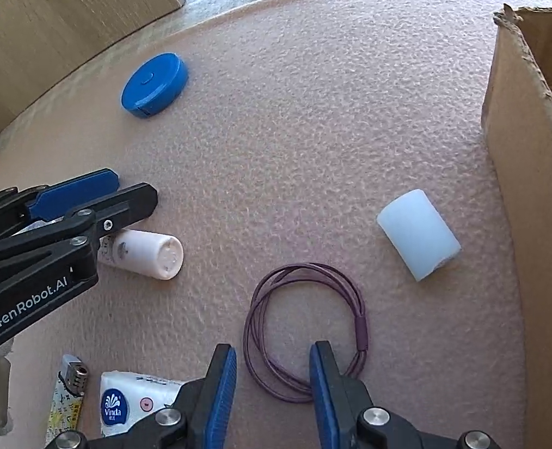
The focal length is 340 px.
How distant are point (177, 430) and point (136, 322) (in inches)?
4.07

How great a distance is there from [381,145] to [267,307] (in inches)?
3.37

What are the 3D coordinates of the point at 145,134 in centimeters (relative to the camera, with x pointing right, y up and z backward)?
(-8.4, 6.0, -20.2)

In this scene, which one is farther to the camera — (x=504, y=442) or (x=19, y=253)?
(x=19, y=253)

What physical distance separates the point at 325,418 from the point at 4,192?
0.683 feet

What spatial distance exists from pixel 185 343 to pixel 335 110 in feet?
0.43

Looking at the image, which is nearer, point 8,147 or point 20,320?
point 20,320

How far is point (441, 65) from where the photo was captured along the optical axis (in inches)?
5.63

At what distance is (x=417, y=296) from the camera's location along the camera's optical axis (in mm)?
116

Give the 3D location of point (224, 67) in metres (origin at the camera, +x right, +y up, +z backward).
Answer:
(-0.032, 0.101, -0.196)

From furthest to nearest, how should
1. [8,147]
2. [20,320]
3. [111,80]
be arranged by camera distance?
1. [8,147]
2. [111,80]
3. [20,320]

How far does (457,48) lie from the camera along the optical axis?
0.469 ft

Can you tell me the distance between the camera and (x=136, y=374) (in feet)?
0.44

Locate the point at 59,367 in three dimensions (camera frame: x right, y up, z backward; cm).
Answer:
(-14.3, -8.9, -17.2)

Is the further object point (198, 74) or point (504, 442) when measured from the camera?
point (198, 74)

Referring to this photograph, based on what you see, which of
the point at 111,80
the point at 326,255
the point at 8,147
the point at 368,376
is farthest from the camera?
the point at 8,147

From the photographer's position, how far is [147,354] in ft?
0.49

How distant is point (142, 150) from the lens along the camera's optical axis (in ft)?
0.65

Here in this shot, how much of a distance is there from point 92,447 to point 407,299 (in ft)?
0.37

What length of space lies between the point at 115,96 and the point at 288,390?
247 mm

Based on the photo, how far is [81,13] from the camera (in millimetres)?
244

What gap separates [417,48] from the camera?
15.1 centimetres

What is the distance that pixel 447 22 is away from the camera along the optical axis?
15.0 centimetres
